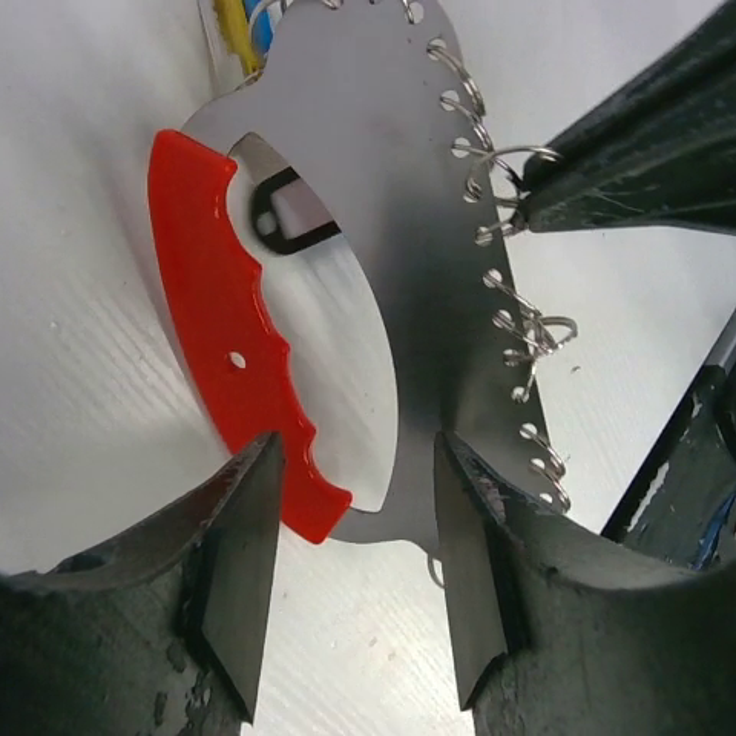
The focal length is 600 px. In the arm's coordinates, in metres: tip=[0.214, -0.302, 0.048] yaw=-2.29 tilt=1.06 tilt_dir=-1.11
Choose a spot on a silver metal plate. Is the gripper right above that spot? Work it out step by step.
Silver metal plate: pixel (344, 103)
Where the gripper would land: (320, 440)
Error right in the image ≈ -0.014 m, ignoring height (the point only appears right of the landing spot because of the viewpoint)
Error up in the image ≈ 0.077 m
Image right, in the arm's axes = (cos(yaw), sin(yaw)) = (cos(-2.29), sin(-2.29)) = (-0.659, -0.752)
Image up, in the arm's axes = (-sin(yaw), cos(yaw)) = (0.752, -0.659)
Move = error right · image right + error up · image up = -0.014 · (-0.659, -0.752) + 0.077 · (0.752, -0.659) = (0.067, -0.040) m
Goal = tip + move = (0.214, -0.302) + (0.067, -0.040) = (0.281, -0.342) m
Length of the move = √(0.067² + (-0.040)²) = 0.078 m
Lined up (within 0.02 m)? 0.078 ≥ 0.02, so no
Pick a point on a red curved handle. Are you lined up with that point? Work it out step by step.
Red curved handle: pixel (235, 348)
Where the gripper would land: (320, 440)
Error right in the image ≈ -0.023 m
Error up in the image ≈ 0.025 m
Image right, in the arm's axes = (cos(yaw), sin(yaw)) = (cos(-2.29), sin(-2.29)) = (-0.659, -0.752)
Image up, in the arm's axes = (-sin(yaw), cos(yaw)) = (0.752, -0.659)
Move = error right · image right + error up · image up = -0.023 · (-0.659, -0.752) + 0.025 · (0.752, -0.659) = (0.034, 0.001) m
Goal = tip + move = (0.214, -0.302) + (0.034, 0.001) = (0.248, -0.301) m
Length of the move = √(0.034² + 0.001²) = 0.034 m
Lined up (within 0.02 m)? 0.034 ≥ 0.02, so no
